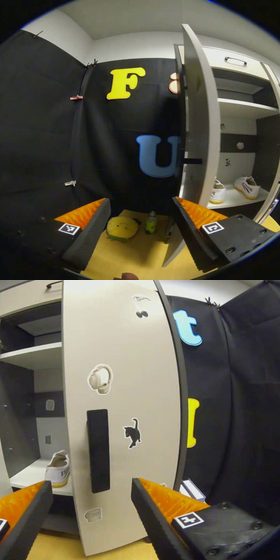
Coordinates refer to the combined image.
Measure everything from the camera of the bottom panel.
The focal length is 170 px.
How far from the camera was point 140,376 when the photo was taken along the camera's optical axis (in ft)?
1.06

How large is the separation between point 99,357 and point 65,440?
0.50 m

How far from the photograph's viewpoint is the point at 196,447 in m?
1.01

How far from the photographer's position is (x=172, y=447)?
390mm

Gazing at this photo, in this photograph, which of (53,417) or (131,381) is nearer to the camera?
(131,381)

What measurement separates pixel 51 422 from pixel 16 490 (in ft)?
1.16

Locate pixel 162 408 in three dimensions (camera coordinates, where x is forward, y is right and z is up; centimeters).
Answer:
(36.0, 4.8, 2.7)

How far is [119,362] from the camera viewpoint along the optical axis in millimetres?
293

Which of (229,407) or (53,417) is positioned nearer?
(53,417)

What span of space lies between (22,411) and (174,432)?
0.51 meters

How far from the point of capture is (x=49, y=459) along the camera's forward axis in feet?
2.09

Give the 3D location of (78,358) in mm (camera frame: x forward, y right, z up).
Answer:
(246, -96, 115)

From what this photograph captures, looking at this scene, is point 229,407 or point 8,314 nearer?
point 8,314

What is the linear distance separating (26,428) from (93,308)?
52.8 centimetres

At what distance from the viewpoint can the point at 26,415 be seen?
0.53m

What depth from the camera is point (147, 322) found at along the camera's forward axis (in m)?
0.32

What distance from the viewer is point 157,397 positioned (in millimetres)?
349
